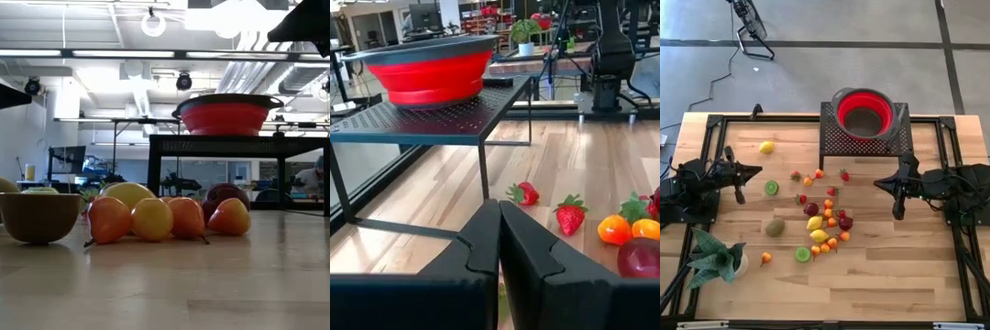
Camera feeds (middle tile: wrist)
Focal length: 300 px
tool tip to the fruit located at 654,233 along axis: 171 millimetres
the fruit located at 654,233 left or right of hand: Right
